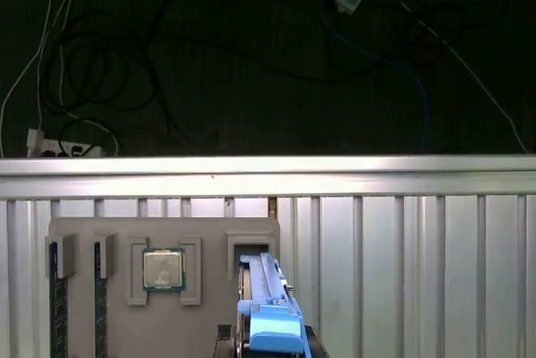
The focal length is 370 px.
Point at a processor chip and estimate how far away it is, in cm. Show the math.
Location: (163, 269)
Edge pixels: (163, 248), (164, 290)
Size in pixels = sqrt((164 - 163)**2 + (290 - 248)**2) = 42 px
Physical size ~ 3.7 cm
Distance from the camera = focal length * physical size / size in pixels = 370 * 3.7 / 42 = 32.6 cm
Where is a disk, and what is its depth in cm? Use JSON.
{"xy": [267, 297], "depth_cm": 16.6}
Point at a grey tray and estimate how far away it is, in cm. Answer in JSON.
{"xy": [207, 326], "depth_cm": 33.2}
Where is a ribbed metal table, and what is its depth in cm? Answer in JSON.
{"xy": [431, 279], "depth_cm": 34.7}
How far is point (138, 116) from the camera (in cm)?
116.1
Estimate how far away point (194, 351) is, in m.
0.33
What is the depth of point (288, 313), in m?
0.14
